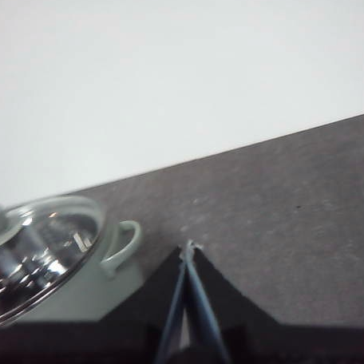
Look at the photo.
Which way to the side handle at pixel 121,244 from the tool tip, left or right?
The side handle at pixel 121,244? left.
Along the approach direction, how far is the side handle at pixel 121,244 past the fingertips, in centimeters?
22.6 cm more.
